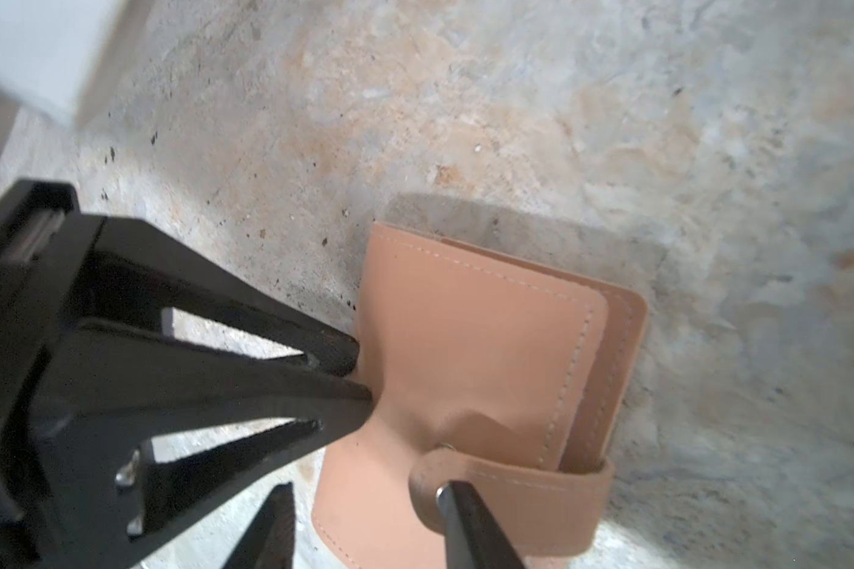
Q1. How far ahead of the fingertips is the tan card holder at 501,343, measured along the gripper's pointing direction? In cm, please. Tell me briefly.
A1. 2.5 cm forward.

Q2. For alignment with the tan card holder, would you move the gripper left or right? Answer in a sentence.
A2. For the tan card holder, it's right.

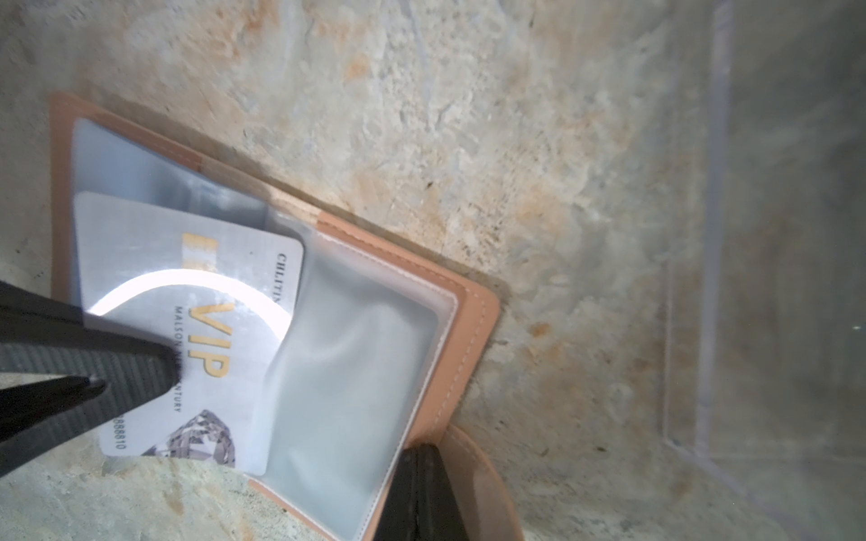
Q3. How far ahead of the fingertips is the card holder at 392,325, measured along the gripper's pointing direction? In cm, please. Tell me briefly.
A3. 1.4 cm forward.

Q4. For alignment with the pale VIP card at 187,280, would you move the gripper left or right? Answer in a sentence.
A4. For the pale VIP card, it's left.

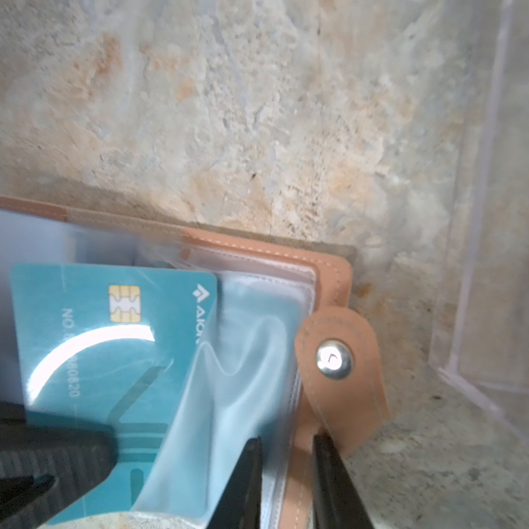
Q5. How far ahead of the fingertips is the teal credit card, measured along the gripper's pointing direction? In cm, please. Tell me briefly.
A5. 1.2 cm forward.

Q6. For alignment with the teal credit card, would you move the gripper left or right? Answer in a sentence.
A6. For the teal credit card, it's left.

